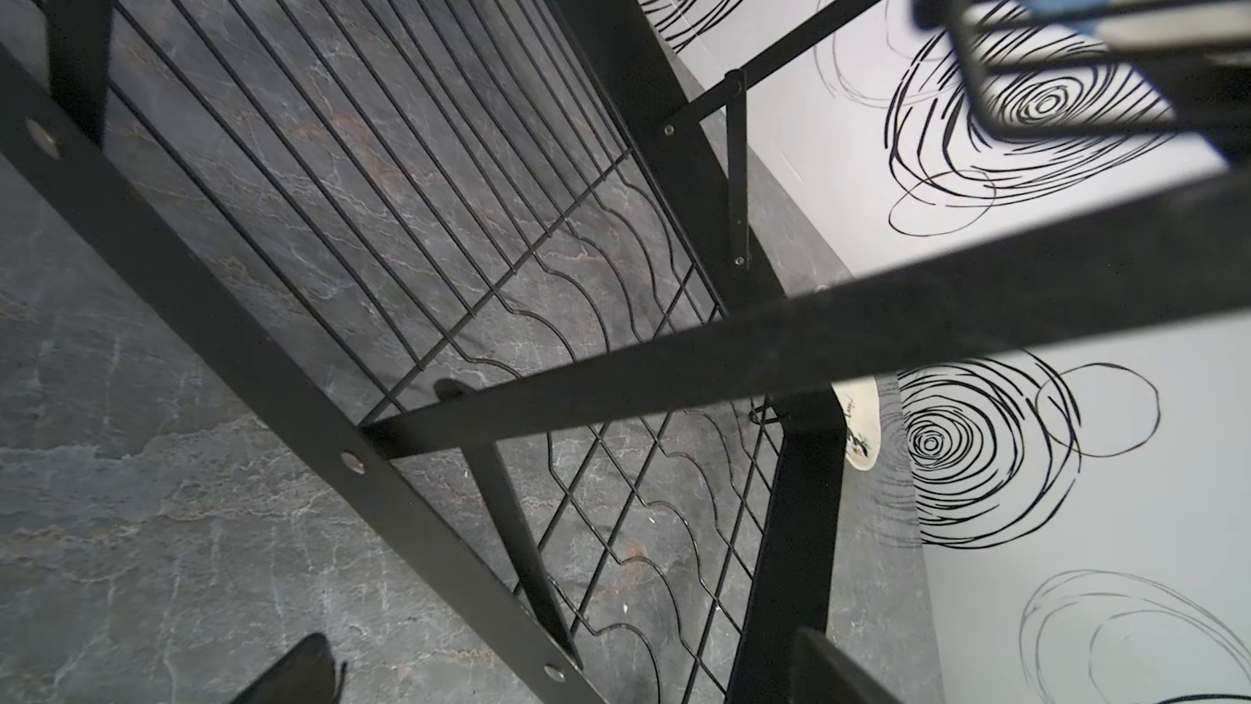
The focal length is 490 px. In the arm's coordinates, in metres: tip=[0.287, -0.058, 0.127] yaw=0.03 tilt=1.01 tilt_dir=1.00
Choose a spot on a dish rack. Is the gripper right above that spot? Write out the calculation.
Dish rack: at (442, 241)
Spot straight below the gripper: (336, 606)
Offset right in the picture ≈ 0.026 m
Offset up in the picture ≈ 0.149 m
Picture right, in the arm's axes = (cos(yaw), sin(yaw)) = (cos(0.03), sin(0.03)) = (1.000, 0.030)
Picture up, in the arm's axes = (-sin(yaw), cos(yaw)) = (-0.030, 1.000)
Move = offset right × picture right + offset up × picture up = 0.026 × (1.000, 0.030) + 0.149 × (-0.030, 1.000) = (0.022, 0.150) m
Target = tip + move = (0.287, -0.058) + (0.022, 0.150) = (0.309, 0.092) m
Distance to move = √(0.022² + 0.150²) = 0.152 m
Lined up (within 0.02 m)? 0.152 ≥ 0.02, so no
